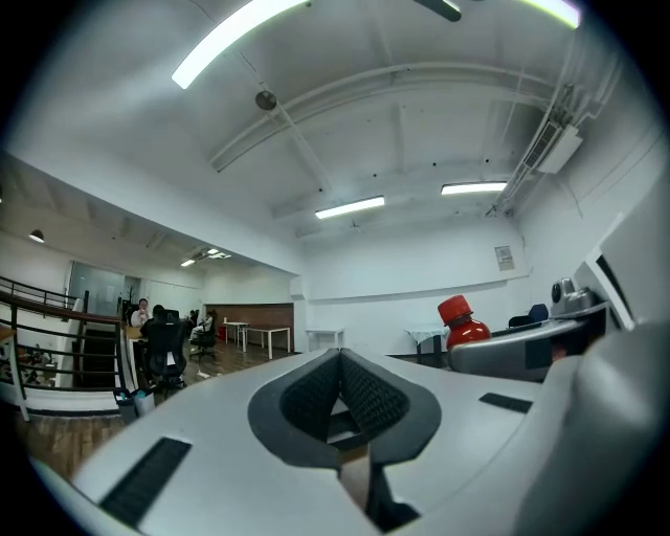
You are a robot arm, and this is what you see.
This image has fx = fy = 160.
From the viewpoint of this photo, the point at column 260, row 197 is 329 cm away.
The image puts the point at column 264, row 274 at a depth of 537 cm.
Comparing the point at column 432, row 147 and the point at column 430, row 290, the more distant object is the point at column 430, row 290.
